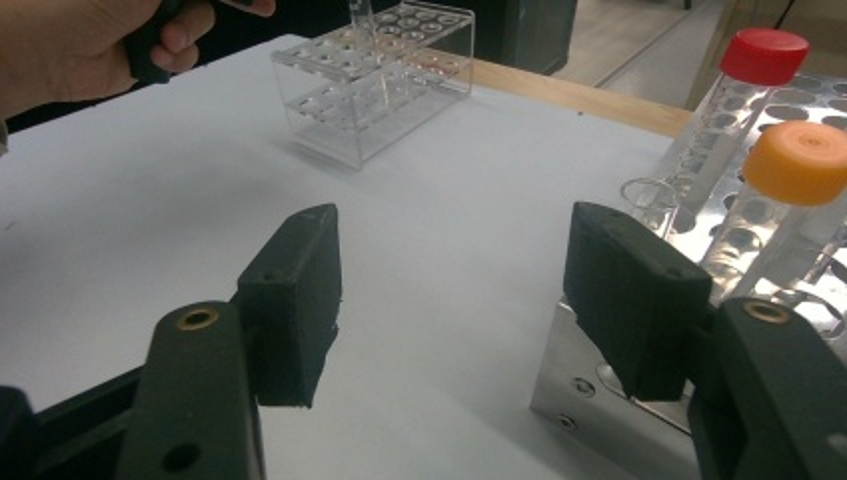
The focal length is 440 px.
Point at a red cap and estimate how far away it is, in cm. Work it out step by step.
Position in the image: (766, 53)
Endpoints: (757, 83), (770, 30)
Span in the image = √((770 - 757)² + (83 - 30)²) = 55 px
Real span ≈ 1.8 cm
Distance from the camera = focal length · real span / span in the image = 440 · 1.8 / 55 = 14.4 cm
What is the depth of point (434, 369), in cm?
20.6
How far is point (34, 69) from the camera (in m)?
0.207
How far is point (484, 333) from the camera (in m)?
0.219
